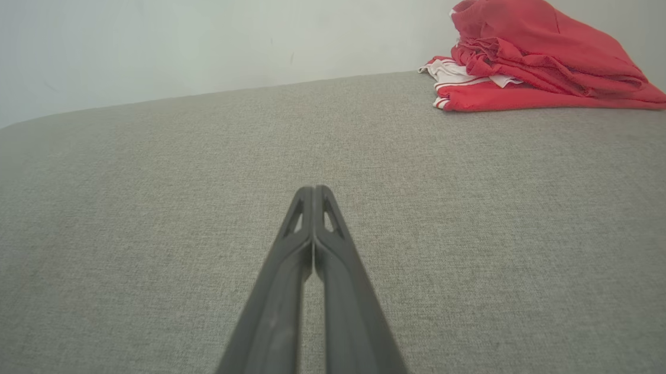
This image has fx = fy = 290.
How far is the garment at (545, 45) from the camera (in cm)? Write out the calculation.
Actual size ≈ 10.8 cm
Endpoints: (545, 1), (547, 107)
Size in the image = sqrt((547 - 545)^2 + (107 - 1)^2) = 106 px
Distance from the camera = focal length * actual size / size in the image = 290 * 10.8 / 106 = 29.5 cm
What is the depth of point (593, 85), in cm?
27.2
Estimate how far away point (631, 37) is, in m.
0.520
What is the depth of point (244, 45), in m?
0.582
